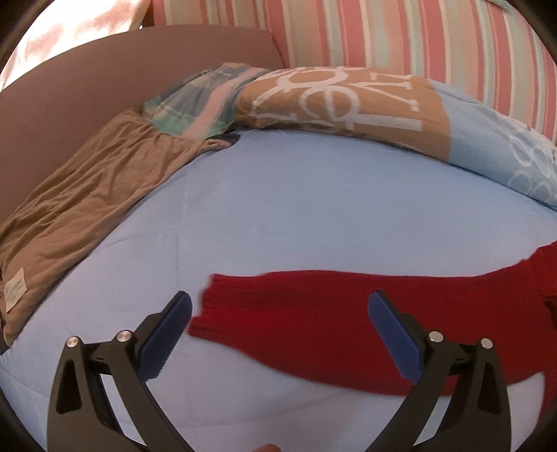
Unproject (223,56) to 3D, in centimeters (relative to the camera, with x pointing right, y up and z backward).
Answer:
(-27.0, 84.5, -77.5)

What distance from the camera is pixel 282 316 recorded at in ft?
0.520

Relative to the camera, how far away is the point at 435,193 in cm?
27.9

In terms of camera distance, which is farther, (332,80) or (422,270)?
(332,80)

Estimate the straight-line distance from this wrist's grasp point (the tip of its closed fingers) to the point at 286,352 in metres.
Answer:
0.057

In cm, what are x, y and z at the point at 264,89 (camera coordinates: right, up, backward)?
(-4.1, 39.0, -51.2)

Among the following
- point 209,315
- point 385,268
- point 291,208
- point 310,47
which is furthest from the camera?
point 310,47

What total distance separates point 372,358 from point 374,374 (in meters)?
0.013

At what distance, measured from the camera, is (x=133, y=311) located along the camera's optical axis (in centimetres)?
17.1

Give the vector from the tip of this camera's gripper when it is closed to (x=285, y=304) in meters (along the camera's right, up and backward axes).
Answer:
(0.006, -0.027, -0.035)

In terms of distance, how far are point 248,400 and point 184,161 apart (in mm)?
465

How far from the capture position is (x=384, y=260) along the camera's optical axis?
19.9 centimetres

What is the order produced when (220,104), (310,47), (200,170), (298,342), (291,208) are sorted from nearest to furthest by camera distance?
(298,342) → (291,208) → (200,170) → (220,104) → (310,47)

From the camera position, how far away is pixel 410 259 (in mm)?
195

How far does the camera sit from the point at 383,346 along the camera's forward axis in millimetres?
127

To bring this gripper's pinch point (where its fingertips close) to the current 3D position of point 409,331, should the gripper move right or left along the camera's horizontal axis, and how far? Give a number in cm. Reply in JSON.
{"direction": "right", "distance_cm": 5.4}

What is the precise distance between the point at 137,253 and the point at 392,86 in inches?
23.50

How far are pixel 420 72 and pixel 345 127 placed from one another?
3.431 ft

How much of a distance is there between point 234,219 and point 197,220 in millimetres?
53

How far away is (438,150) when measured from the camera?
0.353 meters

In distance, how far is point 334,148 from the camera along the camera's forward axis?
1.413 ft

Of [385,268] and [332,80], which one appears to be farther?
[332,80]

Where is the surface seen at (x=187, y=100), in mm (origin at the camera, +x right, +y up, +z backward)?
(-324, 452, -611)

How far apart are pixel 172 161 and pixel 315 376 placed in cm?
48.4

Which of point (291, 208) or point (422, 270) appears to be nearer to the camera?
point (422, 270)

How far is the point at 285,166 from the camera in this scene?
1.245ft

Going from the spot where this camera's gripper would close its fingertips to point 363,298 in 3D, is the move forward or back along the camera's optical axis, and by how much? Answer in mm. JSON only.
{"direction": "forward", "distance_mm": 31}
